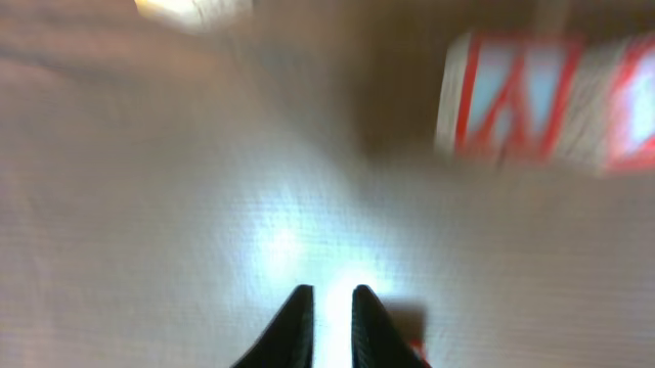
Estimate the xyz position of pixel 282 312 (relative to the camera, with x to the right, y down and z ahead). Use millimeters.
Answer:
(-11, 29, 75)

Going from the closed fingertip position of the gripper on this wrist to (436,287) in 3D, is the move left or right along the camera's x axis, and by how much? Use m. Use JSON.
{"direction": "right", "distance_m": 0.046}

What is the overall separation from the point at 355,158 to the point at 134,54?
98mm

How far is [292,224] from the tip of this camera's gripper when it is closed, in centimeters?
5.2

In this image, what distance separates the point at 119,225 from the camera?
153mm

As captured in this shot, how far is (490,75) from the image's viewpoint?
118 mm

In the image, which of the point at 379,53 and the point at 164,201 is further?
the point at 164,201

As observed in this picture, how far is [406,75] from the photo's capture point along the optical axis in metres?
0.122

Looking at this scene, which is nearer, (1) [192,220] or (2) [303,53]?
(2) [303,53]

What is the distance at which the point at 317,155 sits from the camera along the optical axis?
13.4 centimetres

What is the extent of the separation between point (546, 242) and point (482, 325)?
4.5 centimetres

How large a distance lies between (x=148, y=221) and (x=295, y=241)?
68 millimetres

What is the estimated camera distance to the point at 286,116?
0.430ft

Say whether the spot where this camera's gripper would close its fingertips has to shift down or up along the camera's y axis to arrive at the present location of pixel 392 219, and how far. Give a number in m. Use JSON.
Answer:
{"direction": "up", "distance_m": 0.020}

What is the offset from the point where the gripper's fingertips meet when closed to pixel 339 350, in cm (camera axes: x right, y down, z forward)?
(0.5, 4.4, 6.0)

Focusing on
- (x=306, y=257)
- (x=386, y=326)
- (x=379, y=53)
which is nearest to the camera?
(x=386, y=326)

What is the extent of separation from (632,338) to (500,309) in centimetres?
5.4

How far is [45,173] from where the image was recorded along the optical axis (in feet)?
0.497

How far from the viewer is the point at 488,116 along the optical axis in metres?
0.122

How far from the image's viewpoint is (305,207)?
140 mm

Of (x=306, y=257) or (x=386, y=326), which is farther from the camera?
(x=306, y=257)

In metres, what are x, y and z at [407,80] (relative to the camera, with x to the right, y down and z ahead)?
(0.029, -0.039, 0.122)

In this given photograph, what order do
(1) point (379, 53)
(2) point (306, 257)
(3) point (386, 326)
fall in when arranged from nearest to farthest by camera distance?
(3) point (386, 326)
(1) point (379, 53)
(2) point (306, 257)

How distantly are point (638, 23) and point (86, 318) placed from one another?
0.266 metres

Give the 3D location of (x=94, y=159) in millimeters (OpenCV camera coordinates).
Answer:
(-105, -11, 146)

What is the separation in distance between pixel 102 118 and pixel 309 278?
11.3 centimetres

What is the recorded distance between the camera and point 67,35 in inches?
5.27
